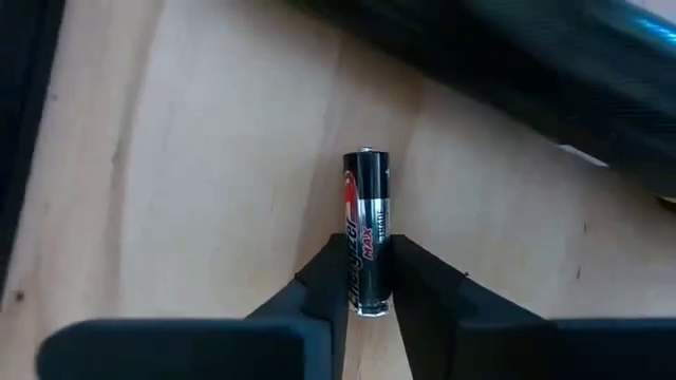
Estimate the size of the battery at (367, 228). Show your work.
True size ≈ 5.0 cm
Edge pixels: (365, 147), (371, 316)
Apparent size = √((371 - 365)² + (316 - 147)²) = 169 px
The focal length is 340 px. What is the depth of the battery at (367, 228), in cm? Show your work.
Depth = focal length · true size / apparent size = 340 · 5.0 / 169 = 10.1 cm
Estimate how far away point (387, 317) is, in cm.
11.6
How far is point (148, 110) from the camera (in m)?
0.120
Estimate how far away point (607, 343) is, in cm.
3.5
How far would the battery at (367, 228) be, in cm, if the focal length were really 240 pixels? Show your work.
Depth = focal length · true size / apparent size = 240 · 5.0 / 169 = 7.1 cm
